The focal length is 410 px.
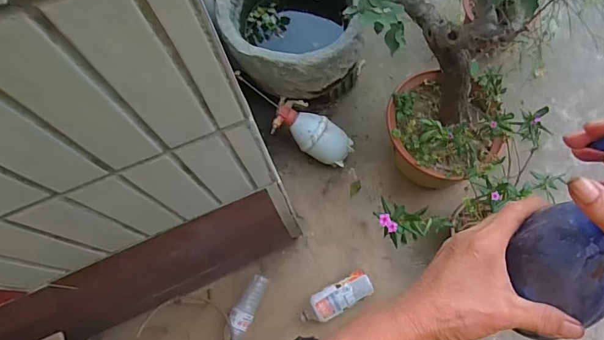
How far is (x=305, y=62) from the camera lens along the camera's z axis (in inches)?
45.33

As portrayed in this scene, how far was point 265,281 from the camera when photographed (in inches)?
49.36

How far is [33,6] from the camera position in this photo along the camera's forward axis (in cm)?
32.0

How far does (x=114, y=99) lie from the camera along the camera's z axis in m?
0.435

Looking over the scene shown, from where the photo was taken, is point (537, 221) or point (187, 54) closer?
point (537, 221)

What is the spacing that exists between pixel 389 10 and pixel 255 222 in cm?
60.7

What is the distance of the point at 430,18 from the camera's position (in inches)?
37.26

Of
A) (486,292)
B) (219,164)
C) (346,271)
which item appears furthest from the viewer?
(346,271)

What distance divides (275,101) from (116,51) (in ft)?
3.134

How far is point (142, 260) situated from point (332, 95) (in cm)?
84.7

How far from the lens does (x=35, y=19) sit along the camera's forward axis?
0.329m

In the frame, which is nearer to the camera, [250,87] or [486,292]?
[486,292]

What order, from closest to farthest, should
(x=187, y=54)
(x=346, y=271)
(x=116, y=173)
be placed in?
(x=187, y=54) → (x=116, y=173) → (x=346, y=271)

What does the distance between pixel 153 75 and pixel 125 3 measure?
0.090m

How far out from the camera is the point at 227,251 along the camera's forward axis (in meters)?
1.138

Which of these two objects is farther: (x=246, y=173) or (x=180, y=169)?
(x=246, y=173)

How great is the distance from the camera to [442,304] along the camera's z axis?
0.923 feet

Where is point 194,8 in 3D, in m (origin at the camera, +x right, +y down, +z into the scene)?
(-0.089, -0.138, 0.370)

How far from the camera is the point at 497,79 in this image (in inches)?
35.09

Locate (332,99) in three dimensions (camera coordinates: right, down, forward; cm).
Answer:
(11.9, -25.2, 147.9)

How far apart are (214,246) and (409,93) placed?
27.53 inches

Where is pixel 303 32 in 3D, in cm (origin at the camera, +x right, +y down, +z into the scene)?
(1.7, -52.9, 161.3)

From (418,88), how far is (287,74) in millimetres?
393
